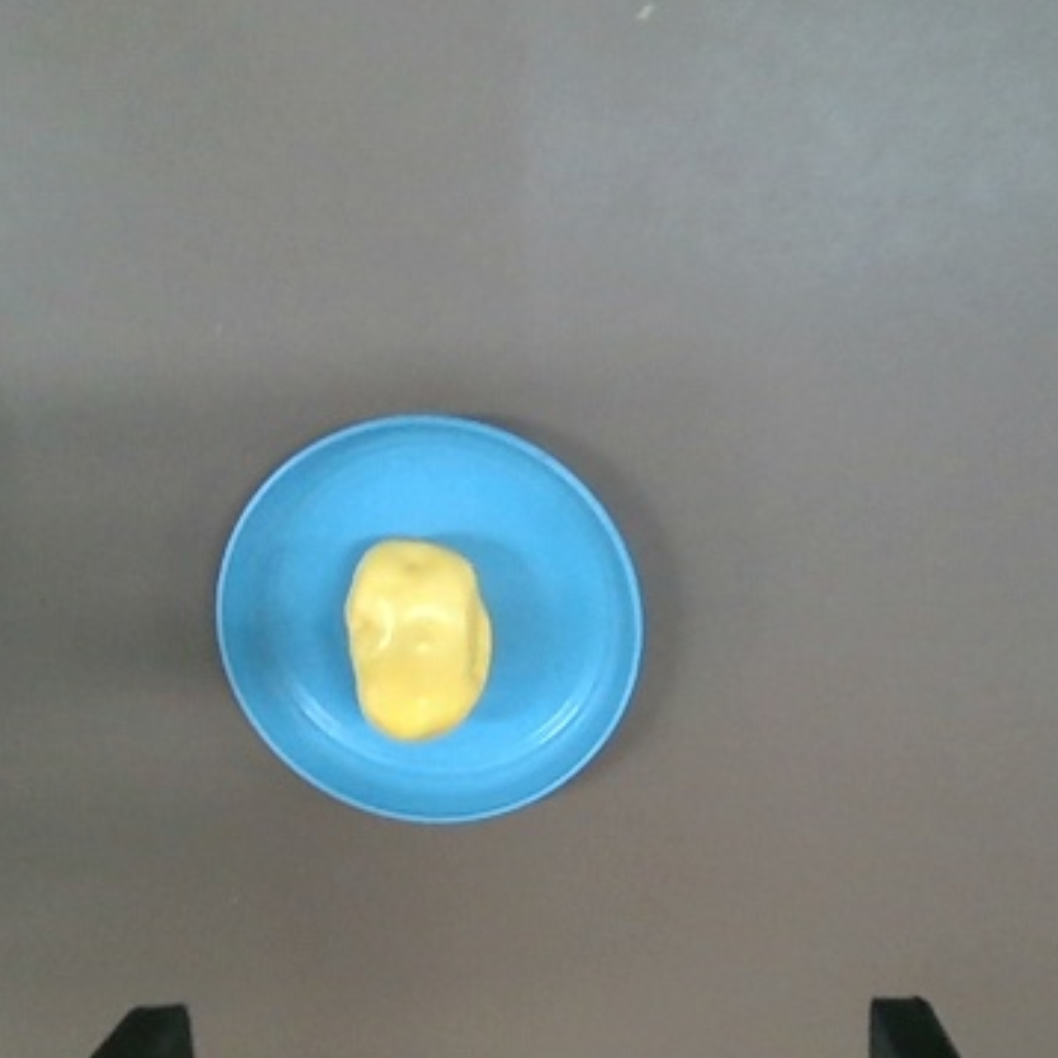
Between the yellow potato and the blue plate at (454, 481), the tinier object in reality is the yellow potato.
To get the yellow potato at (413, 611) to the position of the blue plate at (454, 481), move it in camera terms 14 millimetres right, 60 millimetres up and 32 millimetres forward.
